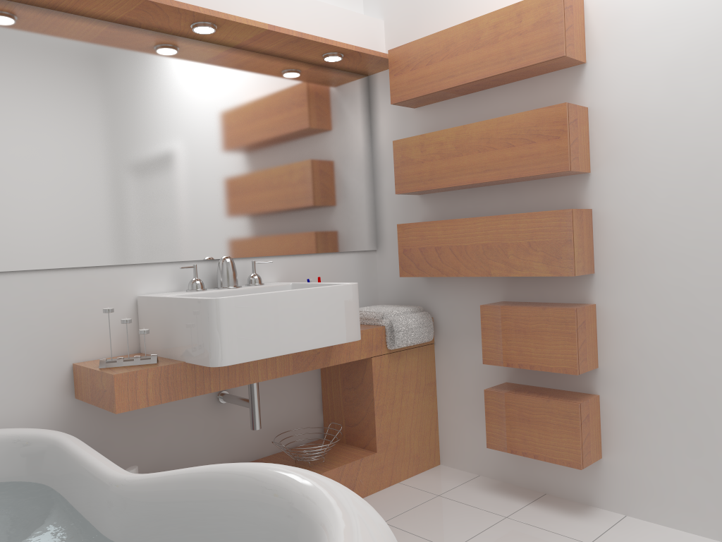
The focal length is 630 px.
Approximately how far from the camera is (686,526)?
86.4 inches

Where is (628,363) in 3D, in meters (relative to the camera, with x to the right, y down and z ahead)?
(0.99, 0.34, 2.31)

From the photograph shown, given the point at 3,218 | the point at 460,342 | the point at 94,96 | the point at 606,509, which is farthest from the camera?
the point at 460,342

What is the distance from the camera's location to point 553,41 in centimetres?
226

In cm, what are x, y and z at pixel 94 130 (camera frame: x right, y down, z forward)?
(-95, -50, 224)

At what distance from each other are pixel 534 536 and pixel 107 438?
1.57 m

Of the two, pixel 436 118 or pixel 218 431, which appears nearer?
pixel 218 431

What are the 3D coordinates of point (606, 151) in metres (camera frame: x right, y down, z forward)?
(0.91, -0.44, 2.31)

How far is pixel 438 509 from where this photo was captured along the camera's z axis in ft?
8.17

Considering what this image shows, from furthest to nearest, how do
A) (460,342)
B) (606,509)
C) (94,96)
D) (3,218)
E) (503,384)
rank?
(460,342) → (503,384) → (606,509) → (94,96) → (3,218)

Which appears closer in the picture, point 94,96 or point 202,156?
point 94,96

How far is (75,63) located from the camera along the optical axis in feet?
7.20

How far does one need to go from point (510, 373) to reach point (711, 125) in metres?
1.22

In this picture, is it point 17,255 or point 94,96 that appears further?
point 94,96

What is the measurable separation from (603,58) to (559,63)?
154mm

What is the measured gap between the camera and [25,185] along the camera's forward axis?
208cm

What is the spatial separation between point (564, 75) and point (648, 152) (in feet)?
1.50

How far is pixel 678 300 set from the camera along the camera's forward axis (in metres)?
2.16

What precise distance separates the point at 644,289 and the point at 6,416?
2.22 metres

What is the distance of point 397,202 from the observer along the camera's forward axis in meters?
3.09

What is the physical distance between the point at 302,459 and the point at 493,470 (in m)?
0.86

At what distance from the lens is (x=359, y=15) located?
9.72ft

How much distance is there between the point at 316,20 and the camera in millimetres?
2780
